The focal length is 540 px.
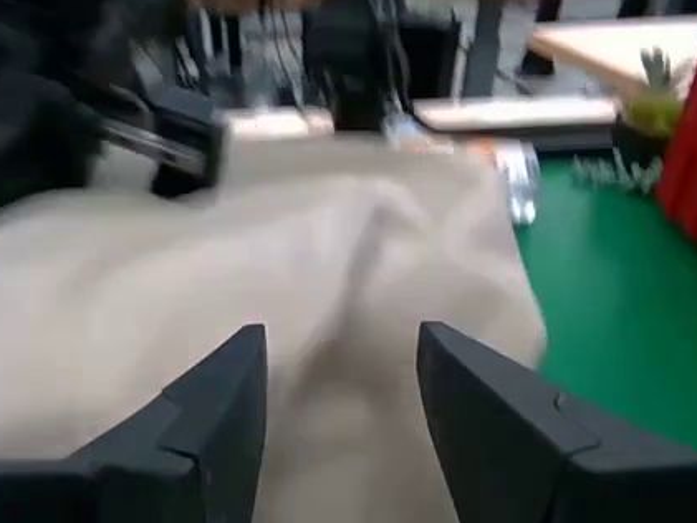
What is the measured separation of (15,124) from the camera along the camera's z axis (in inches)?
7.32

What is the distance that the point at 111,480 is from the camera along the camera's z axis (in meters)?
0.035

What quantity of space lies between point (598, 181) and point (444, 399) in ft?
1.873

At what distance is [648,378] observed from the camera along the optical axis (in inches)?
14.21

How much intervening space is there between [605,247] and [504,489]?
46.1cm

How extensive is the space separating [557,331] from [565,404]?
0.340 meters

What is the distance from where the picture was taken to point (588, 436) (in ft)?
0.216

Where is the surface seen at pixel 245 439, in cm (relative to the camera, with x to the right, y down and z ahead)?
(-1.6, 2.7, 8.0)

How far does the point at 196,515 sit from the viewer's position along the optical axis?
55 mm

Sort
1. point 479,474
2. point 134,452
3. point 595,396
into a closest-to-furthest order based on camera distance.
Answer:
point 134,452 < point 479,474 < point 595,396

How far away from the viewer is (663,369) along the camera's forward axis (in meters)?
0.368

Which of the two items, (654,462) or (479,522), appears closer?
(654,462)

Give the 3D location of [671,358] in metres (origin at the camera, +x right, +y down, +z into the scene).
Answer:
(0.214, 0.065, 0.377)

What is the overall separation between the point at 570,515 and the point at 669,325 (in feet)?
1.313

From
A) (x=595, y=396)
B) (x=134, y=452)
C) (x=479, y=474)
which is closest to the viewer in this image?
(x=134, y=452)

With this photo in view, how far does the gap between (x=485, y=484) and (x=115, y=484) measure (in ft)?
0.204

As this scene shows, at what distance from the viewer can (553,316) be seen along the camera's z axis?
40.6cm

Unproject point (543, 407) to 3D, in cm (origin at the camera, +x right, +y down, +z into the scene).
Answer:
(2.5, 1.9, 7.3)

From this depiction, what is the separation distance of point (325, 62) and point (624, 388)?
0.354 metres

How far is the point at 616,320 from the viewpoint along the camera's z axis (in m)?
0.407

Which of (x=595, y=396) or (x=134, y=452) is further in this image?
(x=595, y=396)

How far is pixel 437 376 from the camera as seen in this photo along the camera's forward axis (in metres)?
0.099

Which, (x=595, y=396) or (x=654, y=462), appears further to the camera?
(x=595, y=396)
